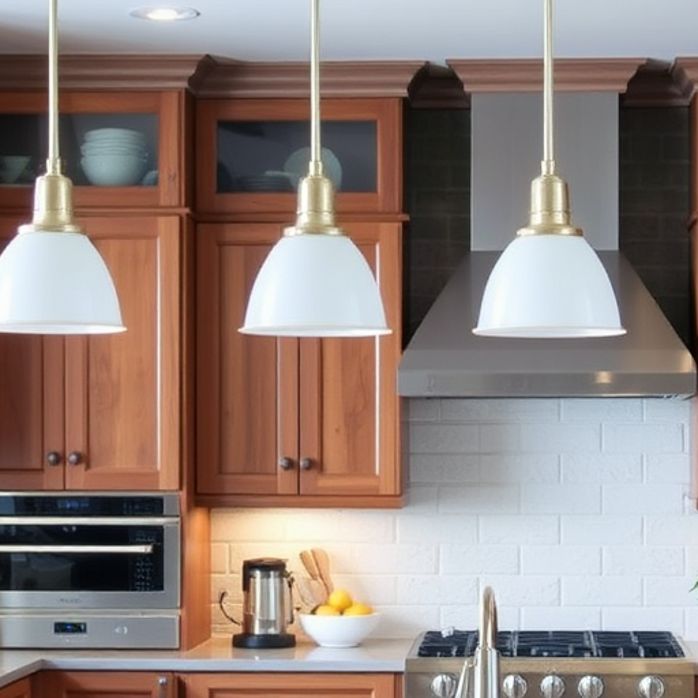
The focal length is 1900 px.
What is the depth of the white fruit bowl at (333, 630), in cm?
596.9
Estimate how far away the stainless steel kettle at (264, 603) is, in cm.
592.6
